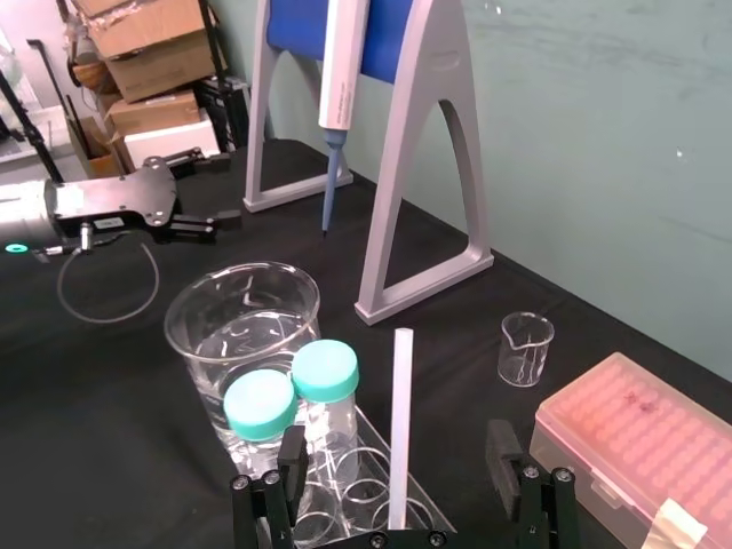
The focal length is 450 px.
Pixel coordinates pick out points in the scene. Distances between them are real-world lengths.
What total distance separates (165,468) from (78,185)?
0.249 metres

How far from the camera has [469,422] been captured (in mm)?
337

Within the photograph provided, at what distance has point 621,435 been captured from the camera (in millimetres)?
265

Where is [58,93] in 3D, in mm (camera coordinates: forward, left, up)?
(2111, 1475, 894)

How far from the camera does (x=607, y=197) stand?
2.121 feet

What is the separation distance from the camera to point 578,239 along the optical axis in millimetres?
719

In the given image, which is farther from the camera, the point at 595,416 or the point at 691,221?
the point at 691,221

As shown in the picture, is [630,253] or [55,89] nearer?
[630,253]

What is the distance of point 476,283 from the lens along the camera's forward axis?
465 millimetres

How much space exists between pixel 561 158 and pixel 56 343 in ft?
2.270

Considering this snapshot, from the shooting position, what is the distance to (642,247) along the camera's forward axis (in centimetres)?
63.5

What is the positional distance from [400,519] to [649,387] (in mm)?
199

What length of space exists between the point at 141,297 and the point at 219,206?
7.76 inches

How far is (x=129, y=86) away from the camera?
1555mm

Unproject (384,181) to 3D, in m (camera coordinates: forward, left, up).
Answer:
(0.366, -0.012, 0.082)

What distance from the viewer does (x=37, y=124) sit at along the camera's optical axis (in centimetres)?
123.8

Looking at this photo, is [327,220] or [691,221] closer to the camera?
[327,220]

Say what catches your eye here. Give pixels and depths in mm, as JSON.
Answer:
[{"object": "stirring rod", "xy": [400, 423], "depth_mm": 179}]
